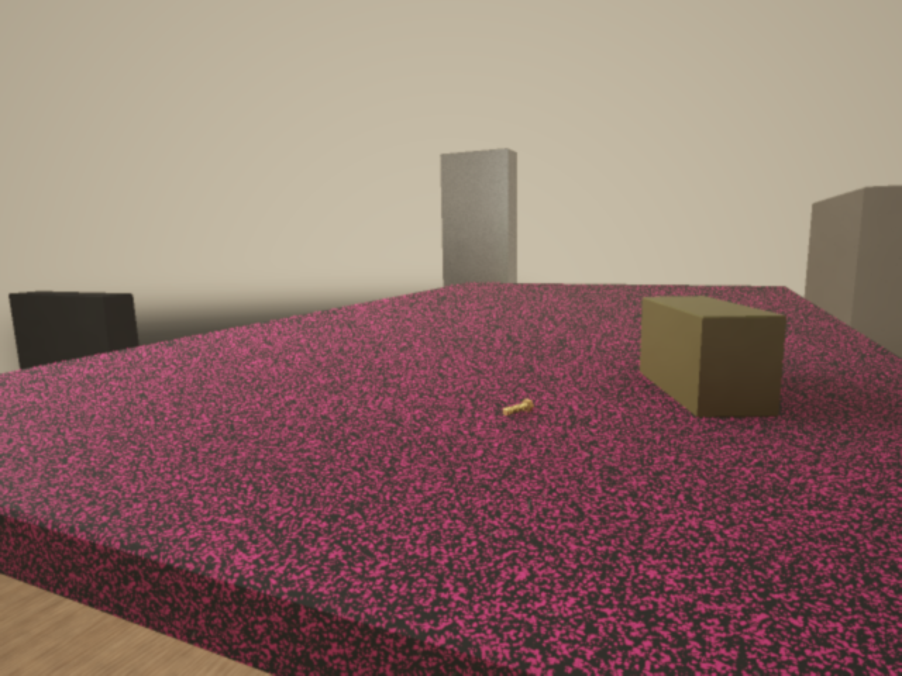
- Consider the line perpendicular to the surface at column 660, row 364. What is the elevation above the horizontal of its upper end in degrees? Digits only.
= 0
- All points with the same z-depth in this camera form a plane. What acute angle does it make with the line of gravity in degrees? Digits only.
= 10
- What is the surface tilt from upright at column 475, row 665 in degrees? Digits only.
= 0
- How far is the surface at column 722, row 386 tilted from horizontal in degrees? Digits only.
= 90
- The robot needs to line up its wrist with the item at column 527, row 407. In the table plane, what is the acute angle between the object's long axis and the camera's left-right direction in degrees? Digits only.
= 40
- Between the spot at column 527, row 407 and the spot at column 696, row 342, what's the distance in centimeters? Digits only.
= 9.6
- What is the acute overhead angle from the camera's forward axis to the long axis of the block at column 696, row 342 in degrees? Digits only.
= 2
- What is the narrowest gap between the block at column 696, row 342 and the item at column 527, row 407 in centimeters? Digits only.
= 8.4
